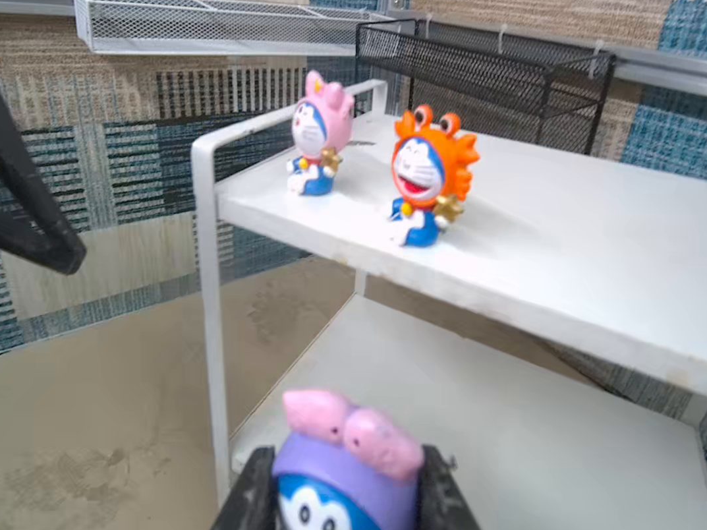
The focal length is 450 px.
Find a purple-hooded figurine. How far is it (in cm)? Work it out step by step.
Location: (348, 463)
Endpoints: (278, 503), (414, 520)
Apparent size = sqrt((414 - 278)**2 + (520 - 503)**2) = 137 px
Actual size ~ 2.4 cm
Distance = focal length * actual size / apparent size = 450 * 2.4 / 137 = 7.9 cm
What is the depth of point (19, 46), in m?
0.518
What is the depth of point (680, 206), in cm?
24.0
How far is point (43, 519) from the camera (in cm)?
40.4
